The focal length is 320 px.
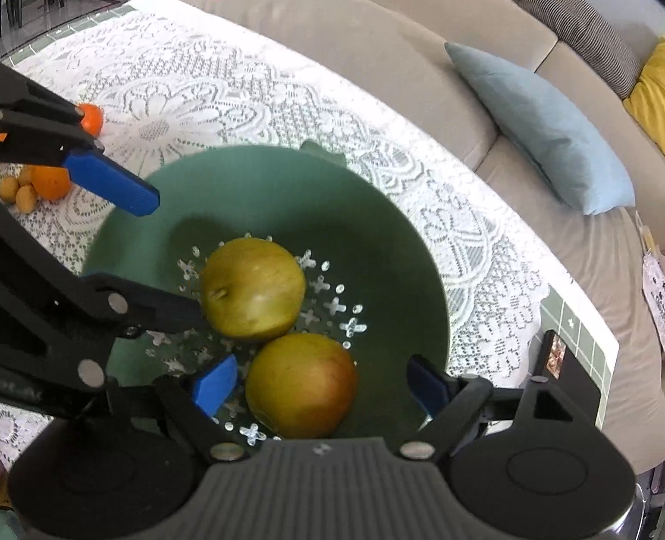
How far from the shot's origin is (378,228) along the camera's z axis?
20.9 centimetres

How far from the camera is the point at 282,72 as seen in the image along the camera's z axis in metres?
0.389

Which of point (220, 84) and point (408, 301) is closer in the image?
point (408, 301)

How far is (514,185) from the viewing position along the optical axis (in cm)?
46.3

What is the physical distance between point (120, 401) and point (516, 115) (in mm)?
657

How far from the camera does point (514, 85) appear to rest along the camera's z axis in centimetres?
47.2

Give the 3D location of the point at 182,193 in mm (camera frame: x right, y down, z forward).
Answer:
(-93, -49, 183)

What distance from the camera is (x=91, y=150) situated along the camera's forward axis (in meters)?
0.108

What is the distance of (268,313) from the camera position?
0.555ft

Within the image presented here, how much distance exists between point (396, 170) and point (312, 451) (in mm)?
341

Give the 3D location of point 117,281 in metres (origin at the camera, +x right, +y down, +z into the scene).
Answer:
(-0.066, 0.003, 0.084)

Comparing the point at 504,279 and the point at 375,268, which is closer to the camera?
the point at 375,268

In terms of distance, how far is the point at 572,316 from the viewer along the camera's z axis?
355mm

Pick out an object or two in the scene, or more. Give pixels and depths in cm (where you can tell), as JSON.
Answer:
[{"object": "greener apple", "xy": [252, 288], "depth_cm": 16.8}, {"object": "lace-covered worktop", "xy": [242, 90]}, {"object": "smaller orange fruit", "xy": [90, 118], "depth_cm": 22.6}, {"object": "green colander", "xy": [370, 214], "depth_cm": 20.9}, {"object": "red-blushed apple", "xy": [302, 385], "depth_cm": 15.5}]

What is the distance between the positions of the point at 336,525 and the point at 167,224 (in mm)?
196

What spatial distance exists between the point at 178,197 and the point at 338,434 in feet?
0.562

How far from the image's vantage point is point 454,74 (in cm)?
56.7
